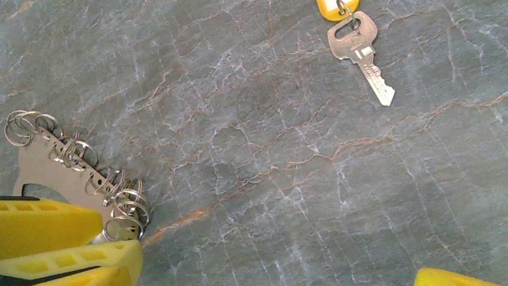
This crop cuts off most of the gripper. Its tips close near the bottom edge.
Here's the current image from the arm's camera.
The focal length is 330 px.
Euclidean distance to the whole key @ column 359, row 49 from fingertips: 13cm
